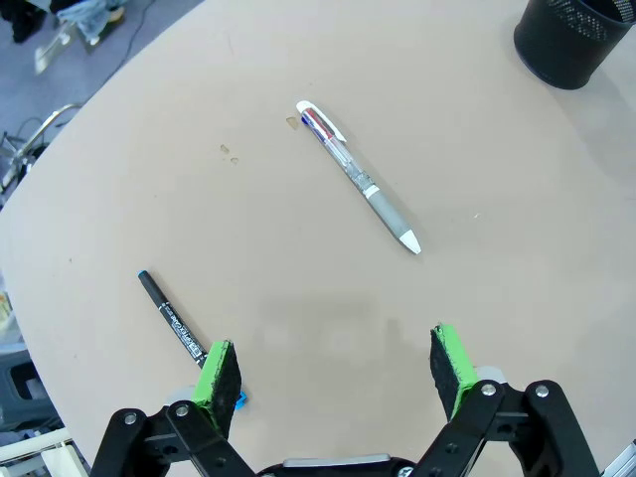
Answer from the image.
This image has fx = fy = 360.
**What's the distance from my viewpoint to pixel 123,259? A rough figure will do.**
The camera is separated from pixel 123,259 by 11 in.

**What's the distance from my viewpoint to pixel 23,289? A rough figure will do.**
The camera is separated from pixel 23,289 by 12 in.

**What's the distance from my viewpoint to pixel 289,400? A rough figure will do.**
The camera is separated from pixel 289,400 by 10 in.

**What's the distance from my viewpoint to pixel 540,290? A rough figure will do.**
The camera is separated from pixel 540,290 by 9 in.

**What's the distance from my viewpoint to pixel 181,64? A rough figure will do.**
The camera is separated from pixel 181,64 by 12 in.

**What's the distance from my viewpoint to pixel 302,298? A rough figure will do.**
The camera is separated from pixel 302,298 by 10 in.

